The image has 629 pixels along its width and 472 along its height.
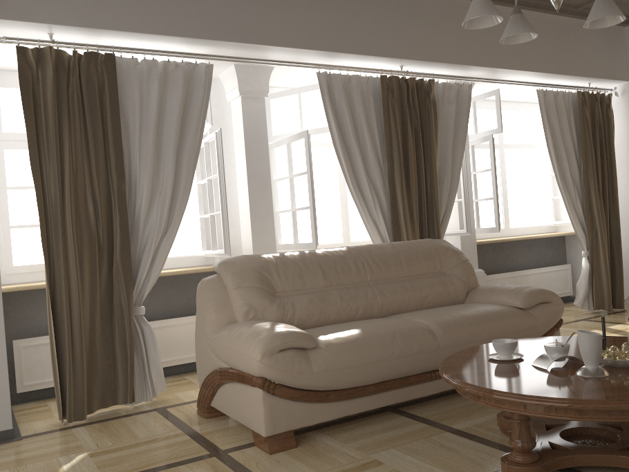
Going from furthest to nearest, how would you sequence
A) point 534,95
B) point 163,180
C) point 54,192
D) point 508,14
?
point 534,95
point 508,14
point 163,180
point 54,192

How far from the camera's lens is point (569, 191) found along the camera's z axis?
19.7 feet

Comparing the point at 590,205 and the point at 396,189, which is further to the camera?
the point at 590,205

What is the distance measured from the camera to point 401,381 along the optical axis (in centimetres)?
317

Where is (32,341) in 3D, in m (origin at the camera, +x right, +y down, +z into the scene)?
(-1.89, 0.71, 4.12)

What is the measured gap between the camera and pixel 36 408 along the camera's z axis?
399cm

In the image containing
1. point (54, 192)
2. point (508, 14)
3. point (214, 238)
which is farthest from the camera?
point (508, 14)

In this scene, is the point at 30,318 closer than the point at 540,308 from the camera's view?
No

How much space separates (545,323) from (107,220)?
2739 mm

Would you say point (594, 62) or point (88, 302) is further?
point (594, 62)

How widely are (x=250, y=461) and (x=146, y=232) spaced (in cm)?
179

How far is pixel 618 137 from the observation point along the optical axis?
20.9ft

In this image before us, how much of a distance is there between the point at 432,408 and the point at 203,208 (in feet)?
8.24

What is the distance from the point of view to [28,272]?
433cm

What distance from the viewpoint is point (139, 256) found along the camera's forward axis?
395 centimetres

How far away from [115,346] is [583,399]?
9.26 feet

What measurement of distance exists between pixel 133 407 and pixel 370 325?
1.64 metres

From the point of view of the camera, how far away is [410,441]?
283cm

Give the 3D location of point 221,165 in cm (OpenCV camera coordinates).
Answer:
(-66, -50, 435)

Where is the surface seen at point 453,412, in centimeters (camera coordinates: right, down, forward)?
(73, 93, 322)

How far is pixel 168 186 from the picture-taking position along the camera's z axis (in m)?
3.98

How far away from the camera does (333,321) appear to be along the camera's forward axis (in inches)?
141

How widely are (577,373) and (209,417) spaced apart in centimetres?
202
